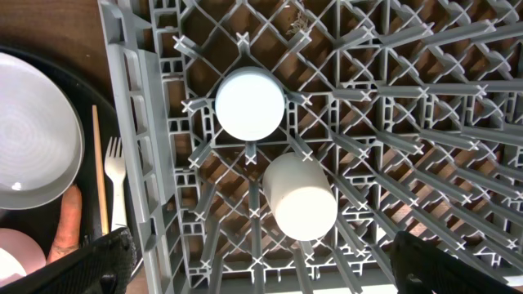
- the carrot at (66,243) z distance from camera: 0.333 m.
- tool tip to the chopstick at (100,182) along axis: 0.212 m.
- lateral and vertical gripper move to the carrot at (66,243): 0.245 m to the left, 0.179 m down.
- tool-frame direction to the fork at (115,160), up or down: Down.
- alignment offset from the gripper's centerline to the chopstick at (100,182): 0.202 m to the left, 0.109 m down.
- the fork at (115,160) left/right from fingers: 0.177 m to the left.
